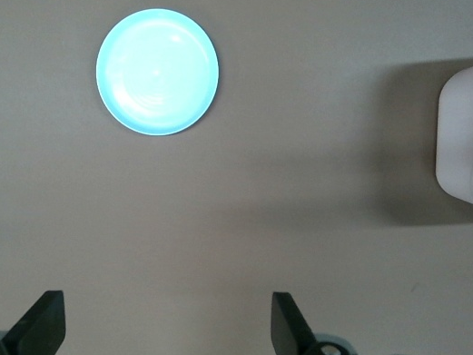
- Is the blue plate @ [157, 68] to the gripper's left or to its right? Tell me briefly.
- Hmm, left.
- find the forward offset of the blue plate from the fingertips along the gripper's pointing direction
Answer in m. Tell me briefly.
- 0.400 metres in the pointing direction.
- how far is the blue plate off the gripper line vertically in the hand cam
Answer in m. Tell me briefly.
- Shift 0.200 metres up to line up.
